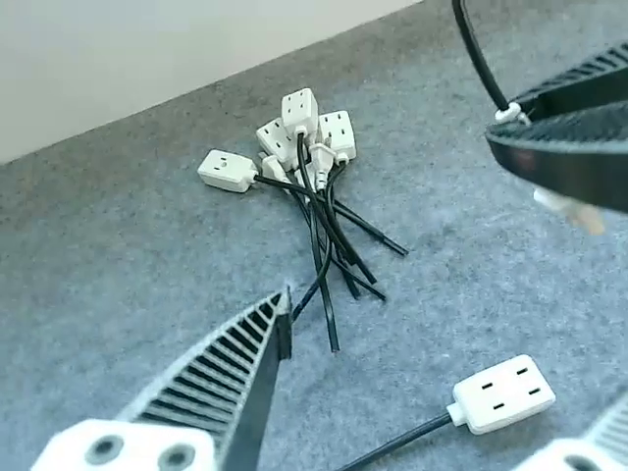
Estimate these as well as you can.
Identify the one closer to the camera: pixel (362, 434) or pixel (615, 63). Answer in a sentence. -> Of pixel (362, 434) and pixel (615, 63), the shallower in depth is pixel (615, 63).
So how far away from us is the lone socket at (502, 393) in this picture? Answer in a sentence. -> In this image, the depth of the lone socket at (502, 393) is roughly 9.8 in.
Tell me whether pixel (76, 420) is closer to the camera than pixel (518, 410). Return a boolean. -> False
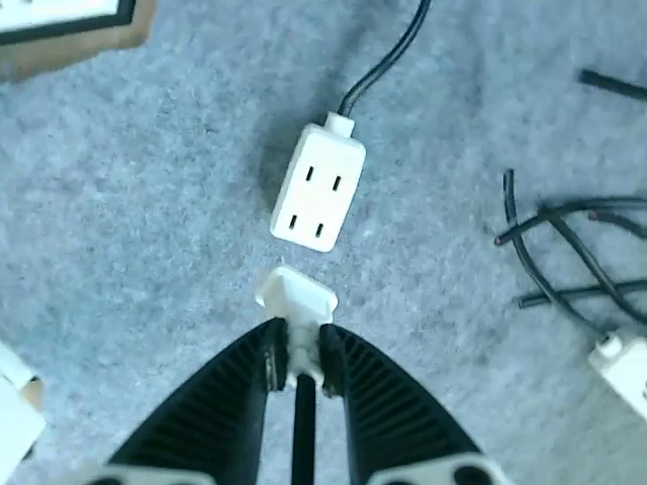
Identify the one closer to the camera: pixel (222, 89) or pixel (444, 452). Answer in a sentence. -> Of pixel (222, 89) and pixel (444, 452), the shallower in depth is pixel (444, 452).
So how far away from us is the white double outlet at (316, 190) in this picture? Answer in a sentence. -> In this image, the depth of the white double outlet at (316, 190) is roughly 7.5 in.
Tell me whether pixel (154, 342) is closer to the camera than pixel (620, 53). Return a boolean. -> False
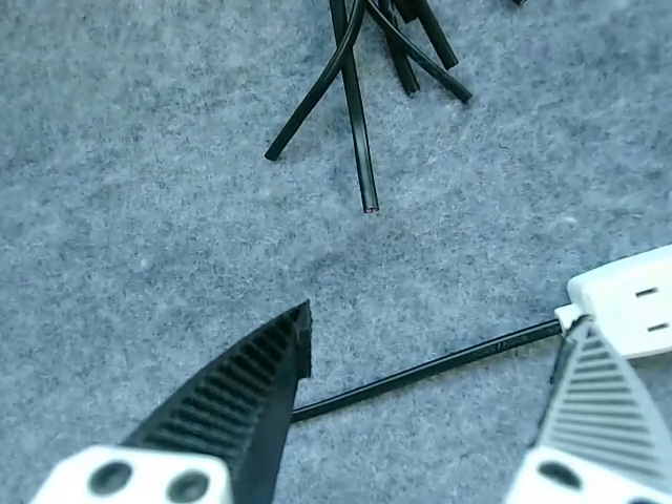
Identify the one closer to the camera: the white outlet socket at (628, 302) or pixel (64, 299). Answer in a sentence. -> Of the white outlet socket at (628, 302) and pixel (64, 299), the shallower in depth is the white outlet socket at (628, 302).
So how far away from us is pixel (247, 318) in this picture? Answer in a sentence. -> In this image, the depth of pixel (247, 318) is roughly 7.4 in.
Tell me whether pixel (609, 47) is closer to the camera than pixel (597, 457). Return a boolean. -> False
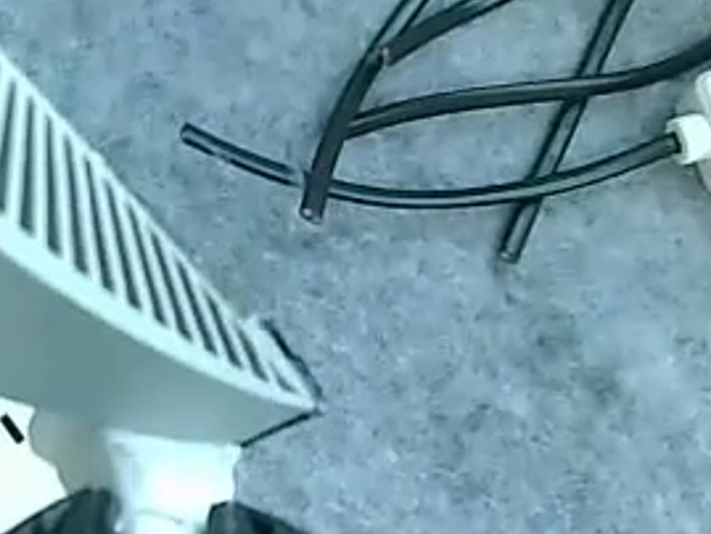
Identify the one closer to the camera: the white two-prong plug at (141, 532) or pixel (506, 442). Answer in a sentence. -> Of the white two-prong plug at (141, 532) and pixel (506, 442), the shallower in depth is the white two-prong plug at (141, 532).
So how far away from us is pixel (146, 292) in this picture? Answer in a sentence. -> In this image, the depth of pixel (146, 292) is roughly 4.9 in.
